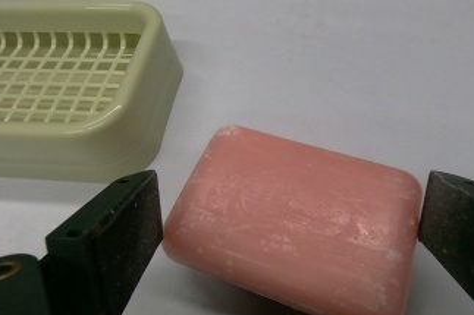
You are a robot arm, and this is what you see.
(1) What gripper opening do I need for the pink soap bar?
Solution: 42 millimetres
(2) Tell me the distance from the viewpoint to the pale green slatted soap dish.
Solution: 159 millimetres
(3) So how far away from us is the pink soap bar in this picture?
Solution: 81 millimetres
